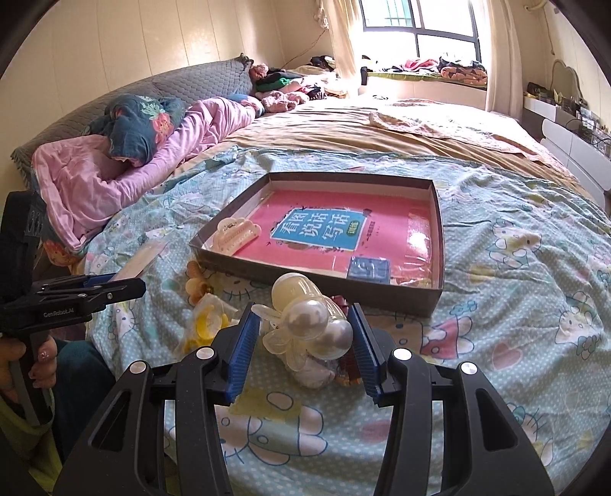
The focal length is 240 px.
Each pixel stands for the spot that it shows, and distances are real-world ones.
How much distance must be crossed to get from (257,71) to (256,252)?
2266 millimetres

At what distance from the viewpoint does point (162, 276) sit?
11.25 inches

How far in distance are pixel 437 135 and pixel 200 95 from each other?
168.4 cm

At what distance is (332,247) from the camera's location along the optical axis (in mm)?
292

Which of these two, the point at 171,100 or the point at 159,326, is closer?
the point at 159,326

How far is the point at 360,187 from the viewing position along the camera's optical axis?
0.377 m

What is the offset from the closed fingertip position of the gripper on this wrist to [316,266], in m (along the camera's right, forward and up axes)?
(0.014, 0.141, 0.018)

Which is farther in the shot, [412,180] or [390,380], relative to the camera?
[412,180]

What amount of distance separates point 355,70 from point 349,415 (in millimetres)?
2781

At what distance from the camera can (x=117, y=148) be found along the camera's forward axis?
467mm

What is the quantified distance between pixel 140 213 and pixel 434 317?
647 mm

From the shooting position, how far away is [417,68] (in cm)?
189.3

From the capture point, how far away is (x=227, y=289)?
0.878 feet

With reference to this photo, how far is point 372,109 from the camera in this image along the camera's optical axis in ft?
3.502

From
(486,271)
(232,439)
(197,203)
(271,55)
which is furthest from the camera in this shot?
(271,55)

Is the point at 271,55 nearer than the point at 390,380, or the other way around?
the point at 390,380

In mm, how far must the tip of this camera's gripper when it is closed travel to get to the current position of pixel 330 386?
83

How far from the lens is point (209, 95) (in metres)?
1.455

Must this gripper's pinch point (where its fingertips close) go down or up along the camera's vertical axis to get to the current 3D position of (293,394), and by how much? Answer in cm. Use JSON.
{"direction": "down", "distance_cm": 7.9}

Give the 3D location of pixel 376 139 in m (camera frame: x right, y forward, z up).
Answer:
(0.219, 0.619, 0.334)

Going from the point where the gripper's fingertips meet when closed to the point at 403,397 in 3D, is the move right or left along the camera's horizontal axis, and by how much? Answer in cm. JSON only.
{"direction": "right", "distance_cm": 2.8}

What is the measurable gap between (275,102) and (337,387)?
1.674 m

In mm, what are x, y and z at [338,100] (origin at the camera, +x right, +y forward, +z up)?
(260, 1443, 1093)

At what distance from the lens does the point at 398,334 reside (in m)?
0.190

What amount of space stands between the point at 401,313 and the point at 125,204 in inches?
28.96

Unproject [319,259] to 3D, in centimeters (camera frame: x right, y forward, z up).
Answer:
(1.9, 27.8, -1.0)

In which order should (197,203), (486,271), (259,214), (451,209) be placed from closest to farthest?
1. (486,271)
2. (451,209)
3. (259,214)
4. (197,203)
